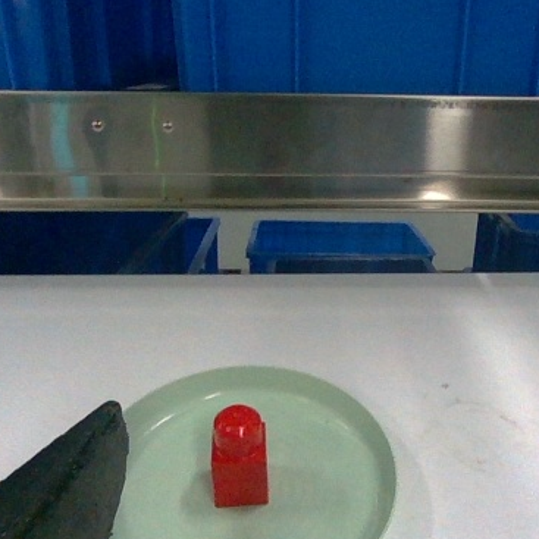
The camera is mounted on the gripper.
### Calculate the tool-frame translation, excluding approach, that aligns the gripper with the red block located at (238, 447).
5.4cm to the left, then 16.0cm down

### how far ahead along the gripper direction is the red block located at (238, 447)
15.3cm

